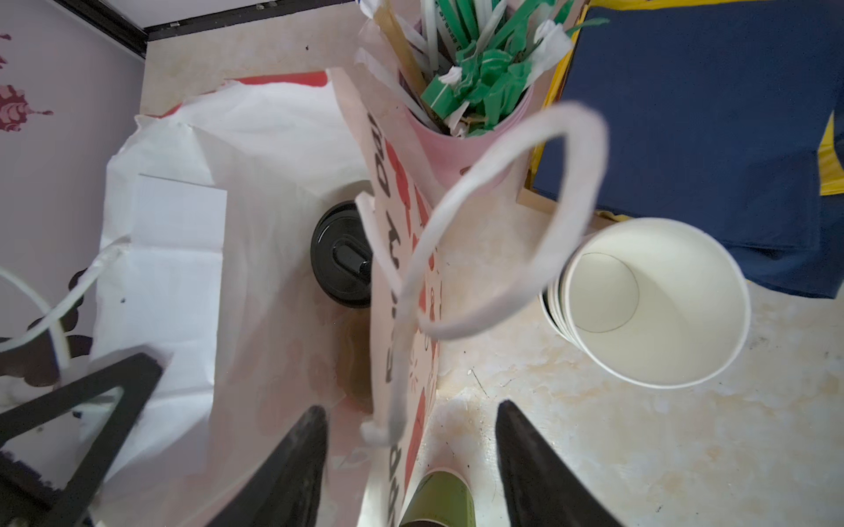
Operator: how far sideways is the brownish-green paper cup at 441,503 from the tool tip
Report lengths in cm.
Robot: right: 3.1cm
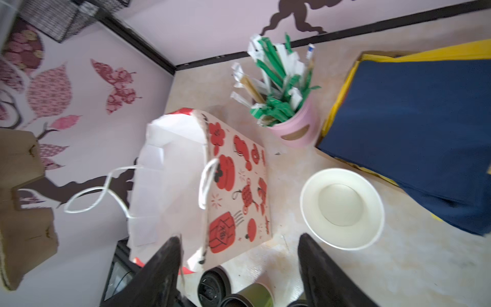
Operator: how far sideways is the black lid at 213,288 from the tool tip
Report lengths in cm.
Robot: left: 5.7cm
